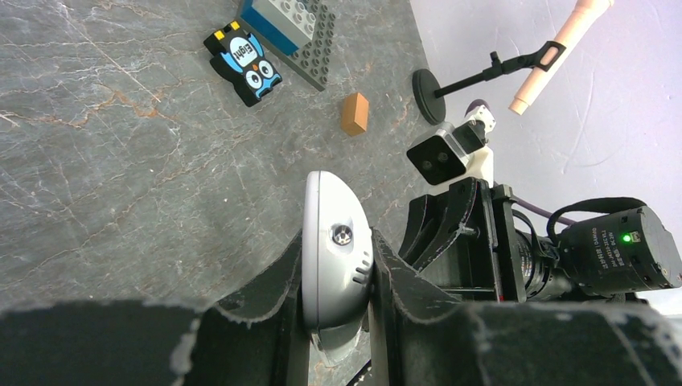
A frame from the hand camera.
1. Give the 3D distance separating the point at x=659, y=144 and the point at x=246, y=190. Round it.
71 centimeters
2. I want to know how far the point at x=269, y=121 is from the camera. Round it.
35 centimeters
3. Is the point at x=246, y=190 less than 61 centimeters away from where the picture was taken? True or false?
true
